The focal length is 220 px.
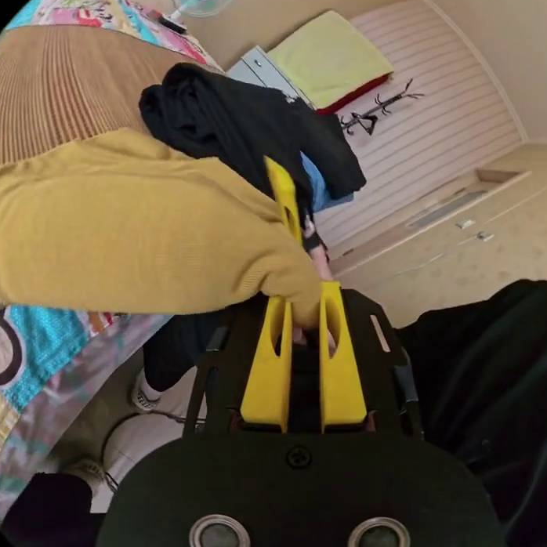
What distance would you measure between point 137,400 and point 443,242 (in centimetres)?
167.8

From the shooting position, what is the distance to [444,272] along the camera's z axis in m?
0.886

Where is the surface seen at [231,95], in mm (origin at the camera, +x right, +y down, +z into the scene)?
(-82, -298, 307)

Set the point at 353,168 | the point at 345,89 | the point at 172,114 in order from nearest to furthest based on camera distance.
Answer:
the point at 172,114 → the point at 353,168 → the point at 345,89

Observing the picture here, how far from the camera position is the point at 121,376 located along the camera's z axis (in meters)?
0.582

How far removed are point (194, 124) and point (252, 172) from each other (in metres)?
0.138

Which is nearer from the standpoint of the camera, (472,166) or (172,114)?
(172,114)

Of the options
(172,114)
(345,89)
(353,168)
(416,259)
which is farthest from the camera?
(345,89)

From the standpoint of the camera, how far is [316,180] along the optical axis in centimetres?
51.7

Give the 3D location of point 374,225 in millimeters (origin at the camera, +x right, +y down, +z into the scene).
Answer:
(1156, -576, 2367)

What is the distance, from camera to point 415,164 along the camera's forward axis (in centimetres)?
198.2

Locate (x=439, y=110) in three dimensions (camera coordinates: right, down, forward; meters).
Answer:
(1.735, -1.873, 1.607)

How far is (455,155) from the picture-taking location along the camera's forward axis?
1.756 m

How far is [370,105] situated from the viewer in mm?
1801

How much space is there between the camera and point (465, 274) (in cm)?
76.1

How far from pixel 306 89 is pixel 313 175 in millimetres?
1971

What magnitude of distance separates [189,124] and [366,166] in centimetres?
237.1

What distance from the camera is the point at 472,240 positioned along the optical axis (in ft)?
2.943

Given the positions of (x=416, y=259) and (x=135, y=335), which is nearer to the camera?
(x=135, y=335)

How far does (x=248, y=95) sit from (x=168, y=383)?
73.5cm

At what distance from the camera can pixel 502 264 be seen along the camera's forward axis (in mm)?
619

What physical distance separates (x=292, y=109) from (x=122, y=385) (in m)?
0.921
